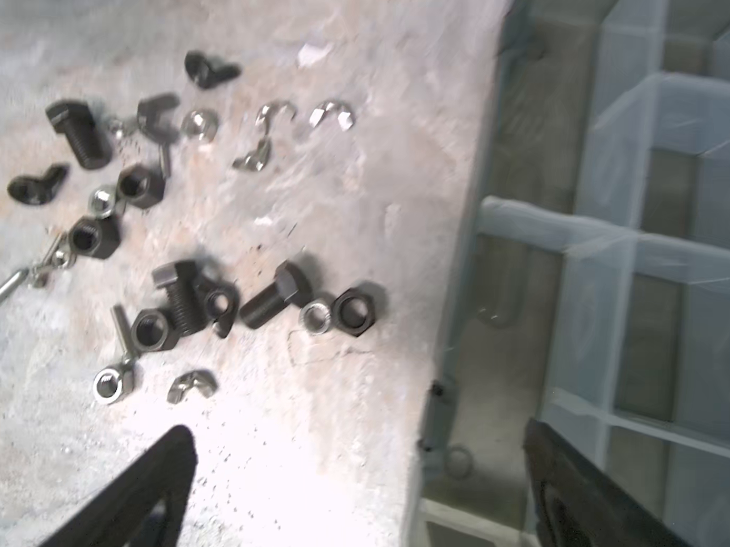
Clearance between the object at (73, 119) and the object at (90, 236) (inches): 1.3
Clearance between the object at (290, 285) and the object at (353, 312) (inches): 0.6
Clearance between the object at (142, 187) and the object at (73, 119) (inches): 0.7
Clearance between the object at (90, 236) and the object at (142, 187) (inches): 0.6
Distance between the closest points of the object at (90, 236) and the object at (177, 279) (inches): 1.5
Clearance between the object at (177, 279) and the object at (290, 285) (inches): 0.9
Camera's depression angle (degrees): 83
